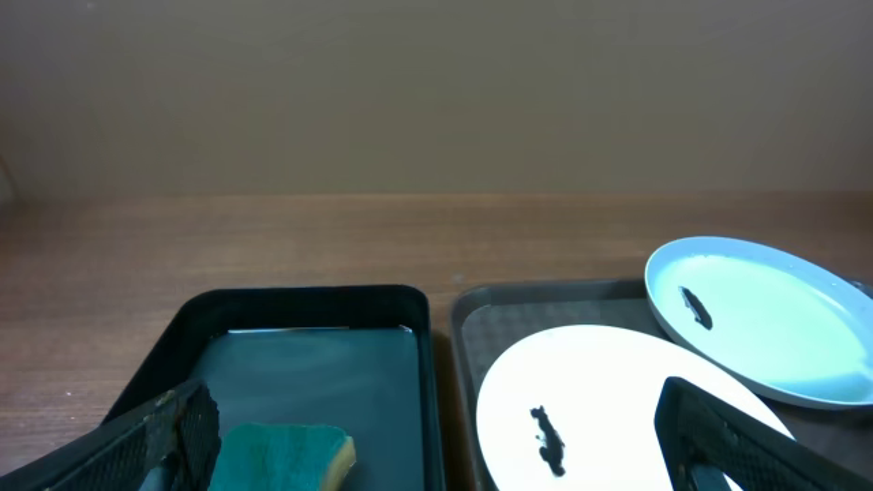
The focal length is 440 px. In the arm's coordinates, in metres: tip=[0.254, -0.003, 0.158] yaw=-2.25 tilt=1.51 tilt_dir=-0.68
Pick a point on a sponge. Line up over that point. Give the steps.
Sponge: pixel (284, 457)
Where the gripper would land: below the picture
Error right in the picture ≈ -0.078 m
Error up in the picture ≈ 0.080 m
Picture right, in the arm's axes = (cos(yaw), sin(yaw)) = (cos(-2.25), sin(-2.25)) = (-0.628, -0.778)
Picture up, in the arm's axes = (-sin(yaw), cos(yaw)) = (0.778, -0.628)
Move = error right · picture right + error up · picture up = -0.078 · (-0.628, -0.778) + 0.080 · (0.778, -0.628) = (0.111, 0.010) m
Goal = tip + move = (0.254, -0.003) + (0.111, 0.010) = (0.365, 0.007) m
Distance to move = √(0.111² + 0.010²) = 0.111 m
Already lined up (within 0.02 m)? 0.111 ≥ 0.02, so no
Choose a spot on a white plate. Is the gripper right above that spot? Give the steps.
White plate: pixel (599, 389)
Where the gripper would land: below the picture
Error right in the picture ≈ 0.119 m
Error up in the picture ≈ 0.154 m
Picture right, in the arm's axes = (cos(yaw), sin(yaw)) = (cos(-2.25), sin(-2.25)) = (-0.628, -0.778)
Picture up, in the arm's axes = (-sin(yaw), cos(yaw)) = (0.778, -0.628)
Move = error right · picture right + error up · picture up = 0.119 · (-0.628, -0.778) + 0.154 · (0.778, -0.628) = (0.045, -0.189) m
Goal = tip + move = (0.254, -0.003) + (0.045, -0.189) = (0.299, -0.192) m
Distance to move = √(0.045² + (-0.189)²) = 0.194 m
Lined up (within 0.02 m)? 0.194 ≥ 0.02, so no
